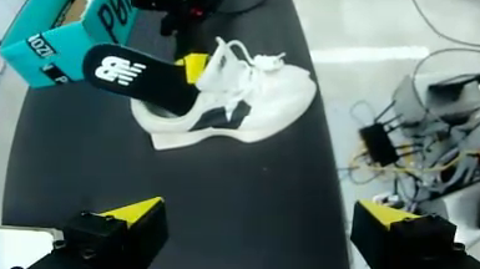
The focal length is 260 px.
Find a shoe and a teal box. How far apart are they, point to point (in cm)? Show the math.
Shoe: pixel (253, 96), depth ≈ 38.4 cm
Teal box: pixel (45, 52), depth ≈ 39.5 cm
Difference in the image plane ≈ 43.7 cm
Depth difference = 39.5 − 38.4 = 1.1 cm
Distance = √(difference in the image plane² + depth difference²) = √(43.7² + 1.1²) = 43.7 cm
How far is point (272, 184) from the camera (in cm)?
38.5
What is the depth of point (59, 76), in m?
0.47
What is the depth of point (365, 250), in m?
0.09
